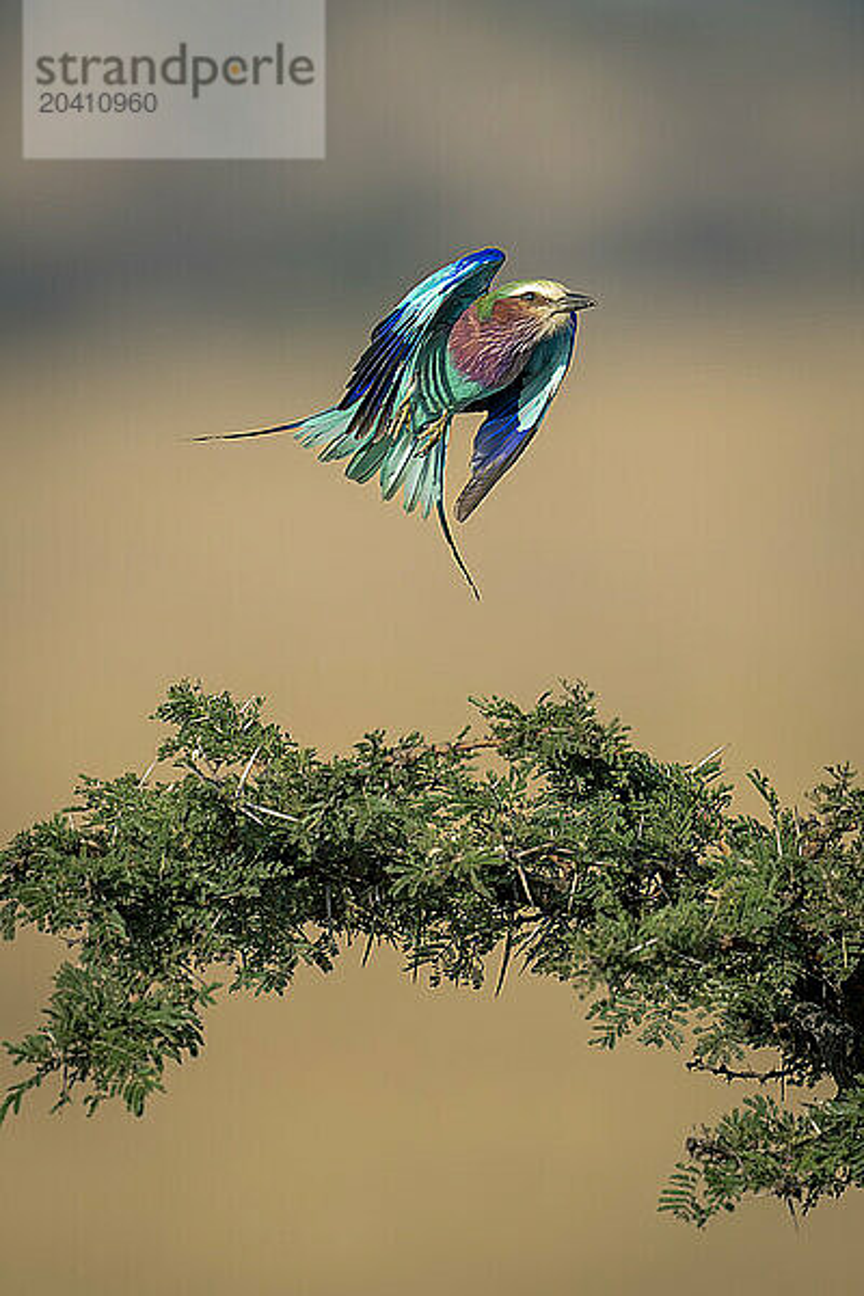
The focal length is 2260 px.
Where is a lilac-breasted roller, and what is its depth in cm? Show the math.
Location: (446, 383)
Endpoints: (346, 474), (558, 284)
Span in pixels = sqrt((558 - 346)^2 + (474 - 284)^2) = 285 px
True span: about 21.0 cm
Depth = focal length * true span / span in pixels = 2260 * 21.0 / 285 = 166.5 cm
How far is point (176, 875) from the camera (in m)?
1.259
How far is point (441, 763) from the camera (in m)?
1.319
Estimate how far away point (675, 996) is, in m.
1.181
